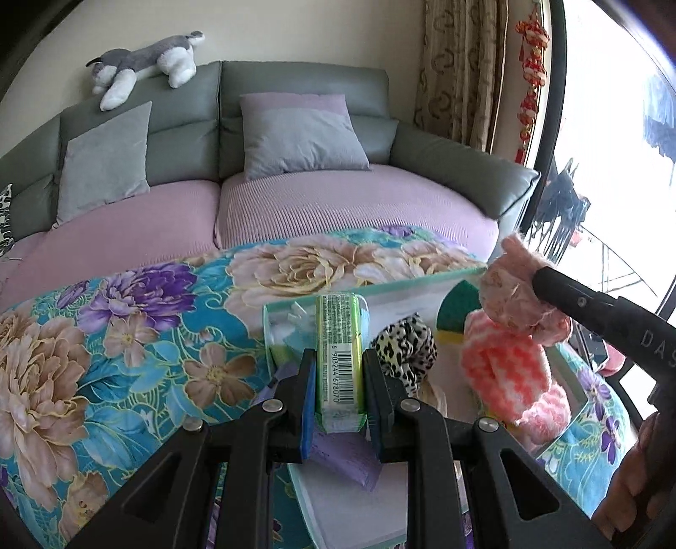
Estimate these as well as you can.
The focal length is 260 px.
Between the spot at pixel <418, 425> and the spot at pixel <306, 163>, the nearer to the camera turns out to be the spot at pixel <418, 425>.
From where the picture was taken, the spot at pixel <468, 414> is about 19.5 cm away.
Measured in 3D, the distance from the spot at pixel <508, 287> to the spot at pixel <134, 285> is 43.7 cm.
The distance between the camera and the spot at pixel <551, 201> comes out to 106.3 cm.
